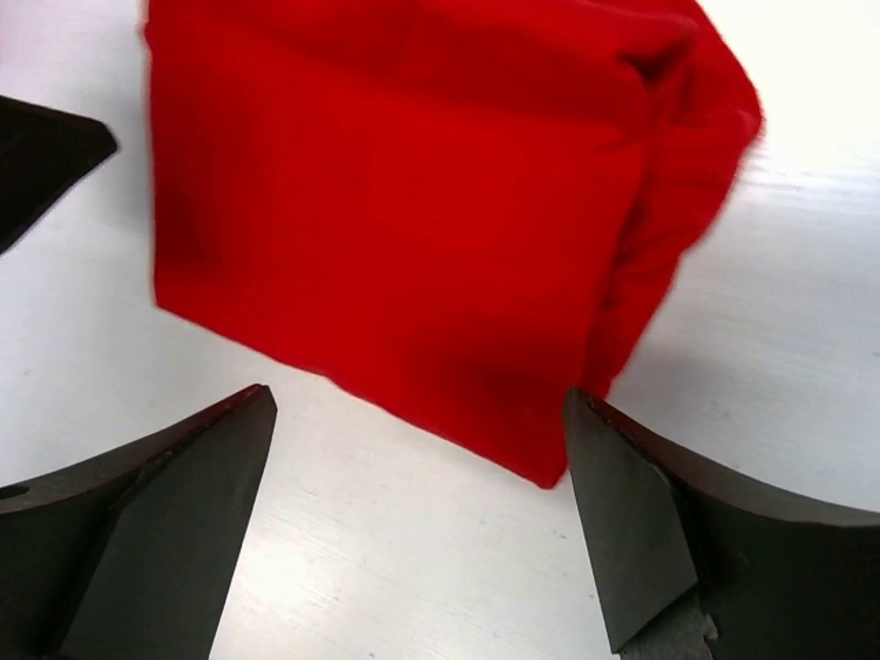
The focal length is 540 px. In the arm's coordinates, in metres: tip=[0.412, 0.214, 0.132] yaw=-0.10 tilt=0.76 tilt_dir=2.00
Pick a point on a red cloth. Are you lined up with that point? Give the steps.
Red cloth: at (437, 202)
Where the gripper would land, going straight down: (519, 331)
Offset right in the image ≈ -0.035 m
Offset up in the image ≈ 0.053 m
Image right, in the arm's axes = (cos(yaw), sin(yaw)) = (cos(-0.10), sin(-0.10)) = (0.995, -0.100)
Image up, in the arm's axes = (-sin(yaw), cos(yaw)) = (0.100, 0.995)
Move = offset right × image right + offset up × image up = -0.035 × (0.995, -0.100) + 0.053 × (0.100, 0.995) = (-0.030, 0.056) m
Goal = tip + move = (0.412, 0.214) + (-0.030, 0.056) = (0.382, 0.270) m
Length of the move = √((-0.030)² + 0.056²) = 0.064 m
Lined up (within 0.02 m)? 0.064 ≥ 0.02, so no
